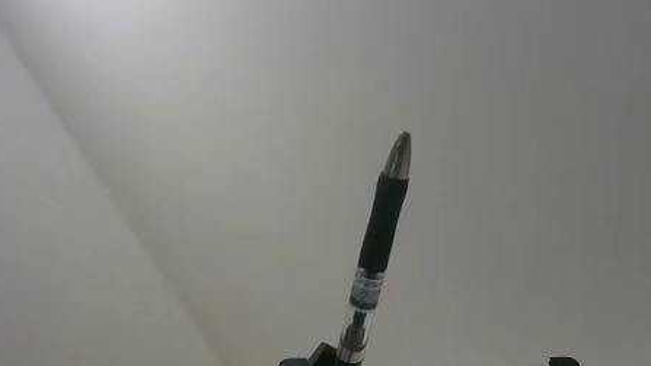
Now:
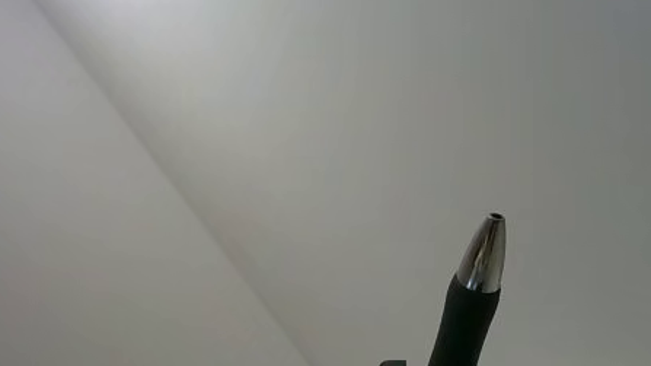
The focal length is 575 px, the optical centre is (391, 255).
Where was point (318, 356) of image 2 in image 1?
[234, 357]
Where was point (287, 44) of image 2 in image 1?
[247, 59]
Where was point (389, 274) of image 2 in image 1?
[315, 271]
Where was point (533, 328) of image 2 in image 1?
[438, 315]
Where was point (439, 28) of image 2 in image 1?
[381, 58]
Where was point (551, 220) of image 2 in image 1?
[458, 219]
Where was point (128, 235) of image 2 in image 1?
[55, 227]
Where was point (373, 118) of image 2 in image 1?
[317, 128]
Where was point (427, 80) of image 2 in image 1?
[367, 99]
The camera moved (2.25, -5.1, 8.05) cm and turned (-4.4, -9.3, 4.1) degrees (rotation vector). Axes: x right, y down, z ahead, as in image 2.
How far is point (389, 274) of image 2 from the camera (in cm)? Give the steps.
In image 1: (315, 271)
Lens distortion: small
With the camera's turn undone = (315, 271) rotated by (4.4, 9.3, -4.1) degrees = (408, 229)
Parallax in y = 229 - 274 = -45 px
Pixels from centre = 229 - 255 = -26 px
Depth = (focal length * move down - pixels from centre * move ahead) / parallax = (575 * (-5.1) - (-26) * 8.05) / (-45) = (-2932.5 - (-209.3)) / (-45) = -2723.2 / (-45) = 60.5 cm
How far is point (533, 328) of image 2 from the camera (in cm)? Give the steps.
In image 1: (438, 315)
Lens distortion: small
With the camera's turn undone = (438, 315) rotated by (4.4, 9.3, -4.1) degrees = (536, 265)
Parallax in y = 265 - 328 = -63 px
Pixels from centre = 265 - 255 = 10 px
Depth = (focal length * move down - pixels from centre * move ahead) / parallax = (575 * (-5.1) - 10 * 8.05) / (-63) = (-2932.5 - 80.5) / (-63) = -3013 / (-63) = 47.8 cm
